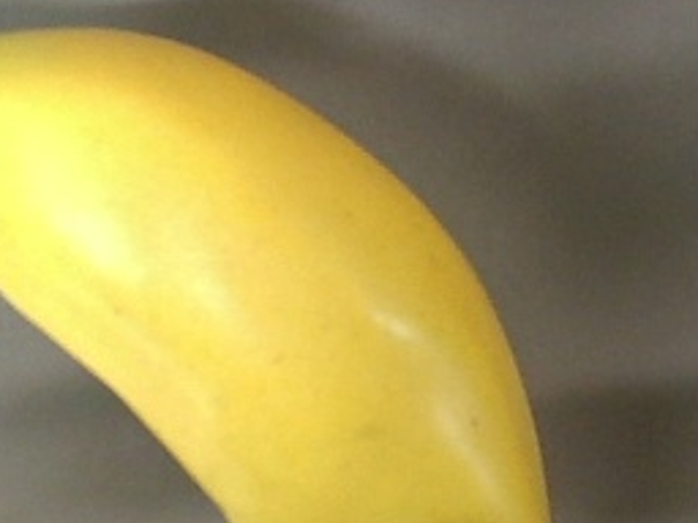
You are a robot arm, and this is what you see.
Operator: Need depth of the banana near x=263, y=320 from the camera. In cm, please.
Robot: 10.4 centimetres
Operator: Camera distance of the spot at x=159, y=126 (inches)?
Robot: 4.3 inches
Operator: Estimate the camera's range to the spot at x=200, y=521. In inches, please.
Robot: 7.8 inches
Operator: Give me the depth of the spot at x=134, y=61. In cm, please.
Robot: 11.5 centimetres
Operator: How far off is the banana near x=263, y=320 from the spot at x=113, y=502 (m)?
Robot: 0.106 metres
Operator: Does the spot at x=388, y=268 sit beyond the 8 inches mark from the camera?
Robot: Nope
